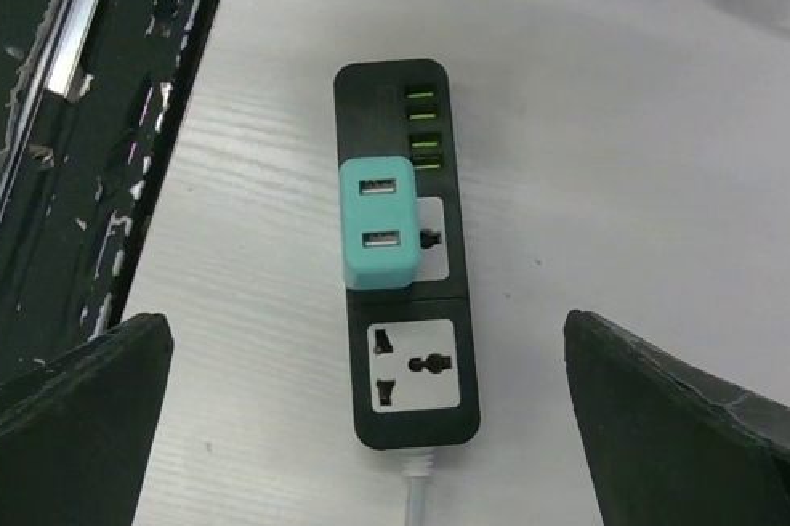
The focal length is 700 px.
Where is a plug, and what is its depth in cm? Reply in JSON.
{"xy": [380, 218], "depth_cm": 23.0}
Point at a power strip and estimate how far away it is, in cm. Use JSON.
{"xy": [414, 363], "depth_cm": 26.7}
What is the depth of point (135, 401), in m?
0.129
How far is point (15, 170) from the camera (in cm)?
31.3
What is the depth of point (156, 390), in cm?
14.2
